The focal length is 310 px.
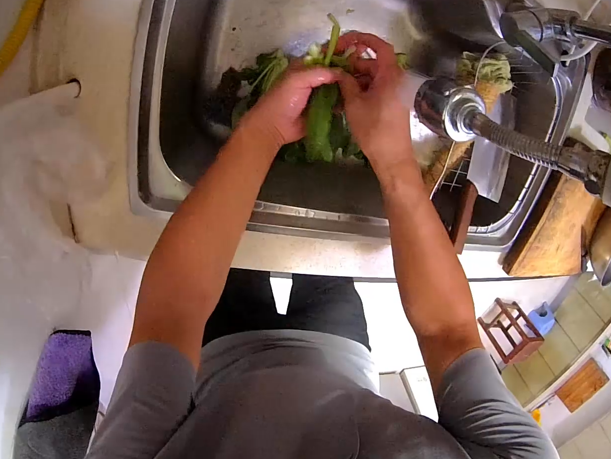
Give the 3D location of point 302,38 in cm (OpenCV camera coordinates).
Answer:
(-1.0, -33.3, 46.3)

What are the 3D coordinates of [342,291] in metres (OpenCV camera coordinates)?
(0.081, 0.139, 0.673)

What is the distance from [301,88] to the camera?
1.023 feet

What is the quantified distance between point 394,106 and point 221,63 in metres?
0.335

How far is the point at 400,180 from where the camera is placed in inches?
11.84

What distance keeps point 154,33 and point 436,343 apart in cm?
49.4

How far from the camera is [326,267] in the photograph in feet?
1.564

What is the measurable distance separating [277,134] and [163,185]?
16.4 cm

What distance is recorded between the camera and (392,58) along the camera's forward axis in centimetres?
28.6

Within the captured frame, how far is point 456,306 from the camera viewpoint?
0.326 meters

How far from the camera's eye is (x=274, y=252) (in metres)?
0.450

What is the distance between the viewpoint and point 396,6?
16.73 inches

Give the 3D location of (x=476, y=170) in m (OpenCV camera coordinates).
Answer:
(0.288, -0.095, 0.451)

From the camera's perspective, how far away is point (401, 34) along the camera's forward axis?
0.466 meters

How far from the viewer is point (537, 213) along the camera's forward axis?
470 mm
